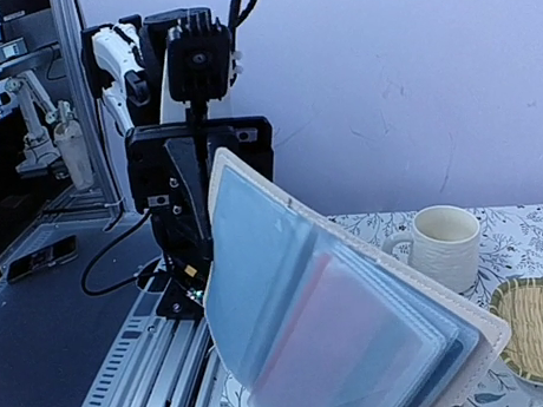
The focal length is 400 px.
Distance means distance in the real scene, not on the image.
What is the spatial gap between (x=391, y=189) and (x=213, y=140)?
0.552 metres

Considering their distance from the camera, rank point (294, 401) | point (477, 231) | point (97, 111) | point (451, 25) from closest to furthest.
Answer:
point (294, 401)
point (477, 231)
point (451, 25)
point (97, 111)

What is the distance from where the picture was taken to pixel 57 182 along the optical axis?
1206 mm

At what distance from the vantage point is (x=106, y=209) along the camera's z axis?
2.877 ft

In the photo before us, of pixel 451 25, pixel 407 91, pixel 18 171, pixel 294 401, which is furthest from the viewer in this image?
pixel 18 171

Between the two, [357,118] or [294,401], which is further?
[357,118]

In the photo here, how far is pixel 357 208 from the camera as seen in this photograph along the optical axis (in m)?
0.764

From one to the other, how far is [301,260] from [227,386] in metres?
0.330

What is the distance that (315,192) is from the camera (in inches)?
29.98

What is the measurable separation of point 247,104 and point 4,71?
619 mm

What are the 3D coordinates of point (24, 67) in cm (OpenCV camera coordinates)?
(-60.4, -33.1, 81.8)

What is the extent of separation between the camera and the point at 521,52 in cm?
56.6

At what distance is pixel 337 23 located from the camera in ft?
1.990

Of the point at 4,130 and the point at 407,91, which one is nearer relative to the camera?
the point at 407,91

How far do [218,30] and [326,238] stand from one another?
12.9 centimetres

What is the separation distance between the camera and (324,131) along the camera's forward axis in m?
0.704

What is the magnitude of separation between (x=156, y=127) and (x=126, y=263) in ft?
1.520

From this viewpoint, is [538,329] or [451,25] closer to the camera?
[538,329]

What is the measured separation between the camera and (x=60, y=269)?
2.249 feet

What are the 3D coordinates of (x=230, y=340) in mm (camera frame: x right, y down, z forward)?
(-21, 67, 191)

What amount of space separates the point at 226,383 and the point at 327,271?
34.0cm

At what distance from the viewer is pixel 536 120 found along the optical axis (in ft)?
2.025

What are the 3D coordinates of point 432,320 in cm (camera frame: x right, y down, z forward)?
(4.6, 3.3, 10.5)
